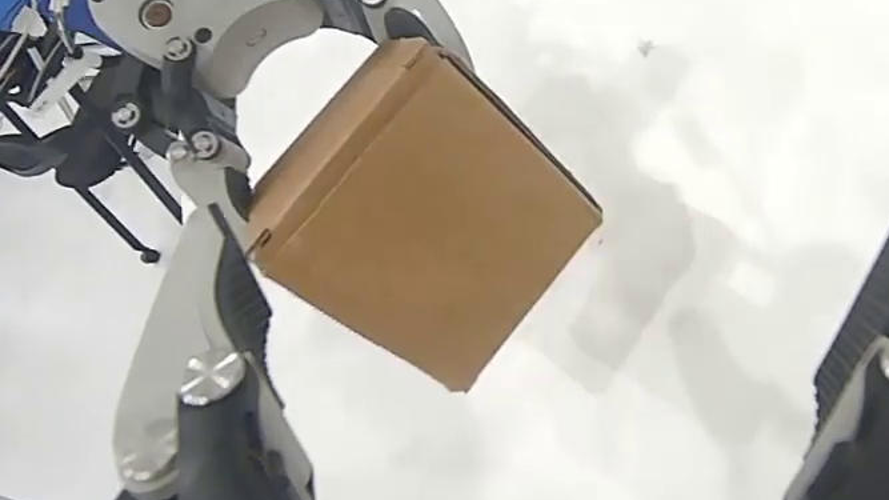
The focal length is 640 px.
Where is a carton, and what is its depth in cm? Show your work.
Pixel: (419, 219)
Opposite edges: (335, 320), (507, 106)
Size in pixels = sqrt((507 - 335)**2 + (320 - 106)**2) = 275 px
Real size ~ 8.2 cm
Depth = focal length * real size / size in pixels = 640 * 8.2 / 275 = 19.1 cm
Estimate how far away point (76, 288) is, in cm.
253.8
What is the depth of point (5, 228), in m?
3.452
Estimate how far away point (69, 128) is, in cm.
180.8
